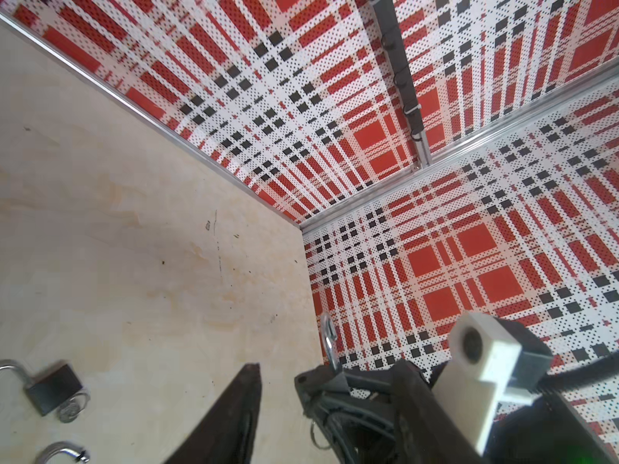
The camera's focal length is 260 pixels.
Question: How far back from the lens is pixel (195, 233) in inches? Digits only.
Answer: 19.7

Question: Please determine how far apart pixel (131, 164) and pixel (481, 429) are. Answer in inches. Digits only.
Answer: 20.9

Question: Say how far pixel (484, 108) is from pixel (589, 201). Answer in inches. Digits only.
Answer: 12.4

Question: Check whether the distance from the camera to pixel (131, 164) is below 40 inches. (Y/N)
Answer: Y.

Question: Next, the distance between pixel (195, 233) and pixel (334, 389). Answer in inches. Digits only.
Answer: 16.4

